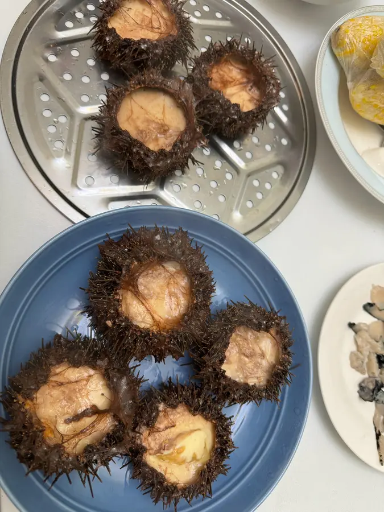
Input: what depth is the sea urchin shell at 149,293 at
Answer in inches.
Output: 18 in
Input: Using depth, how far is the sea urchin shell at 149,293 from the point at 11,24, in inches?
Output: 10 in
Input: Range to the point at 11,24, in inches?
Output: 20 in
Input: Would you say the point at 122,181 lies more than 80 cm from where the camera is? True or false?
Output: false
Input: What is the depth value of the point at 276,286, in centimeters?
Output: 51 cm
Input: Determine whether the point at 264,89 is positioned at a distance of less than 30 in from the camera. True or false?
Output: true
